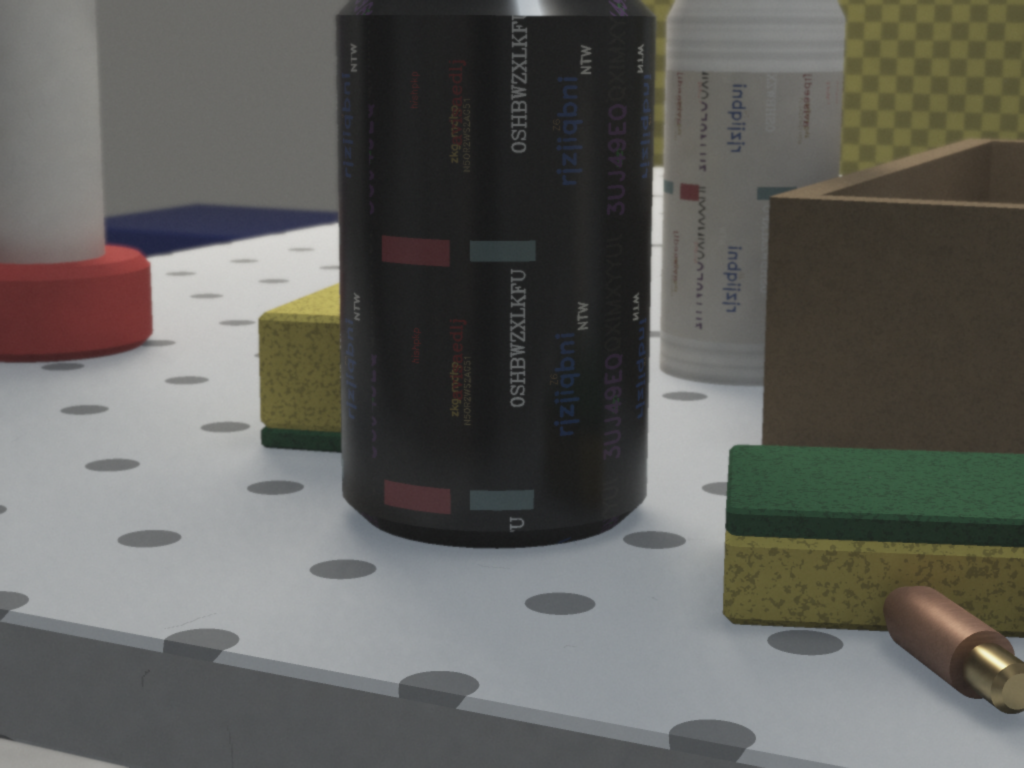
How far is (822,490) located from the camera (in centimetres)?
38.8

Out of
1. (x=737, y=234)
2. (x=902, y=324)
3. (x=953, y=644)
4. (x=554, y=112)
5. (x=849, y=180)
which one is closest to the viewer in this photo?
(x=953, y=644)

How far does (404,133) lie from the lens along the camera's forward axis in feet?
1.358

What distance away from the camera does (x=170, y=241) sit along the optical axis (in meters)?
2.282

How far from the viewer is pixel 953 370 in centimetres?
50.7

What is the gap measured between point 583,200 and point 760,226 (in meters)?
0.212

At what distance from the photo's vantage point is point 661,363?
0.654 meters

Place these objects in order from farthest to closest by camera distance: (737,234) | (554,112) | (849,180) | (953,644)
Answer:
1. (737,234)
2. (849,180)
3. (554,112)
4. (953,644)

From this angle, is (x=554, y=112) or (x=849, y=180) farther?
(x=849, y=180)

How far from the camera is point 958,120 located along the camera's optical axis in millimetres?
1450

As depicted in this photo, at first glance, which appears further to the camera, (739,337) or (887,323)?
(739,337)

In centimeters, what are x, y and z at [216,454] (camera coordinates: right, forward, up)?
(-8.6, 52.6, -2.1)

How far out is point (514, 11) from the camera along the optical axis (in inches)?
15.89

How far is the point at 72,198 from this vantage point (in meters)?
0.674

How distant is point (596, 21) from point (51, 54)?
315 mm

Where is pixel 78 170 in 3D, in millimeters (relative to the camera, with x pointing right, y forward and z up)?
(-162, 674, 80)

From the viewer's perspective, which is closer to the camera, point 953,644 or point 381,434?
point 953,644

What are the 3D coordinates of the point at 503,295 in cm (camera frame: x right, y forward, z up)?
(-0.2, 41.5, 2.0)

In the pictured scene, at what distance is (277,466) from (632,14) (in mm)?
172

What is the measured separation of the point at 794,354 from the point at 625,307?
0.359ft

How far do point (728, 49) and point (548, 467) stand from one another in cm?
23.4

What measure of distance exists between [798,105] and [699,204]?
0.047m

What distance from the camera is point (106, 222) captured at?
238.5 centimetres
